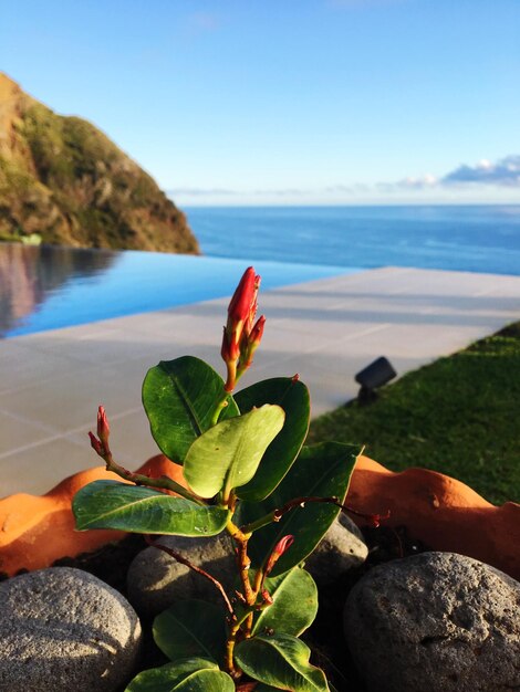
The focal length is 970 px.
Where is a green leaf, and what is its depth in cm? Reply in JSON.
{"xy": [144, 511], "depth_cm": 39.0}
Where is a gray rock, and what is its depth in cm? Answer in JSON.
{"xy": [177, 577], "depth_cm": 57.3}
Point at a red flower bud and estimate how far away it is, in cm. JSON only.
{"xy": [241, 328], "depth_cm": 37.5}
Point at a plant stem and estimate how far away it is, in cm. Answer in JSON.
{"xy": [302, 504], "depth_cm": 46.0}
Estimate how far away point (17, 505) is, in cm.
63.4
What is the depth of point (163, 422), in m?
0.430
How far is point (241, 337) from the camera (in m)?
0.379
